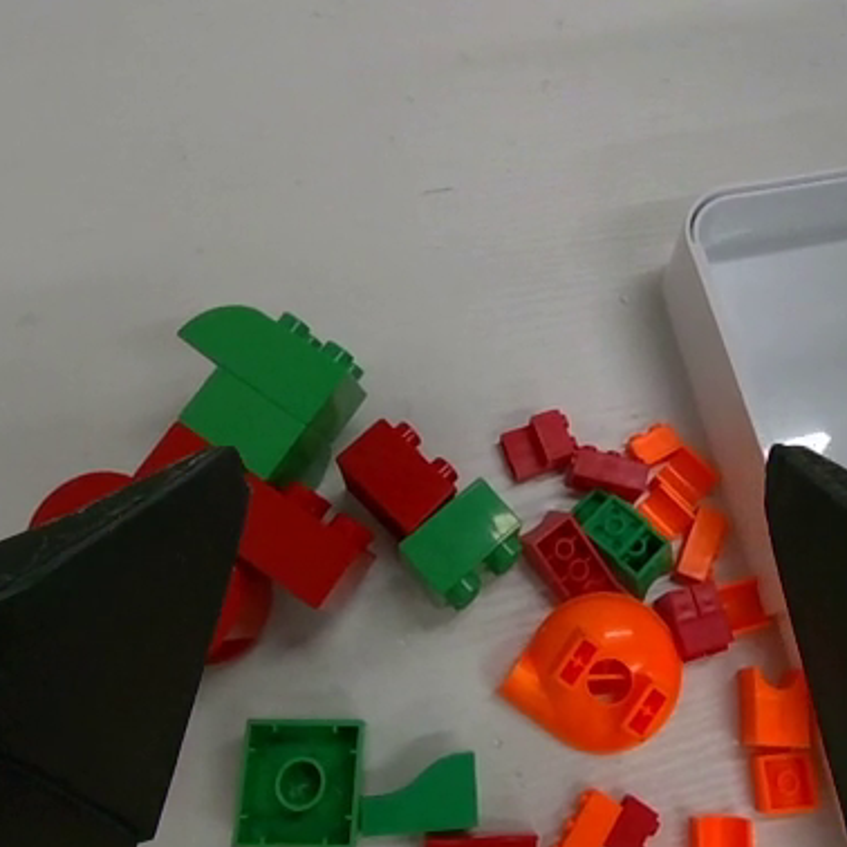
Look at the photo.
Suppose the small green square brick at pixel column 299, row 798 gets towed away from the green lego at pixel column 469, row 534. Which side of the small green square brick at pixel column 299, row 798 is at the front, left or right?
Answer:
left
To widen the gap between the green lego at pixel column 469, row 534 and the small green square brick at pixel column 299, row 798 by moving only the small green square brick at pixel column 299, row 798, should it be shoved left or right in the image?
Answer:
left
